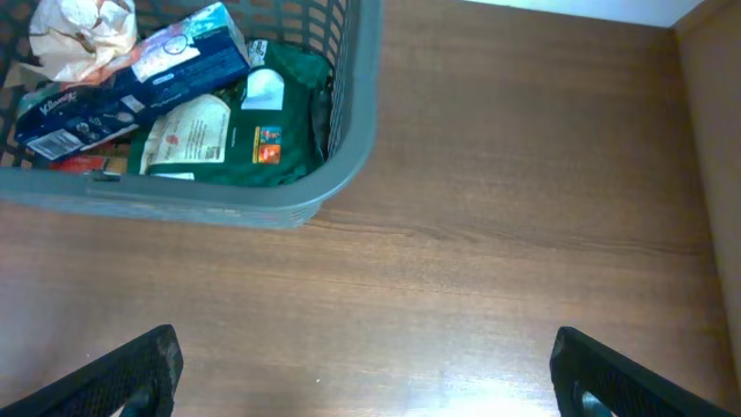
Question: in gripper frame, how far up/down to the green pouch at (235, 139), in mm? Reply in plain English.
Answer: The gripper's vertical error to the green pouch at (235, 139), expressed in its own frame, is 30 mm down.

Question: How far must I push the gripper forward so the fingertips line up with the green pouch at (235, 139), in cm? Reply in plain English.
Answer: Depth-wise, along the approach, the green pouch at (235, 139) lies in front of the fingers by 32.7 cm.

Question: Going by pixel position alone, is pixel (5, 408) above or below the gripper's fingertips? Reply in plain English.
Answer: Pixel (5, 408) appears below the gripper's fingertips in the image.

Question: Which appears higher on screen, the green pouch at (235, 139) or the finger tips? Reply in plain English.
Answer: The green pouch at (235, 139) is higher in the photo.

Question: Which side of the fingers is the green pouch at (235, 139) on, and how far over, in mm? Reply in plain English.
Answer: The side-to-side move that centers the gripper on the green pouch at (235, 139) is 145 mm to the left.

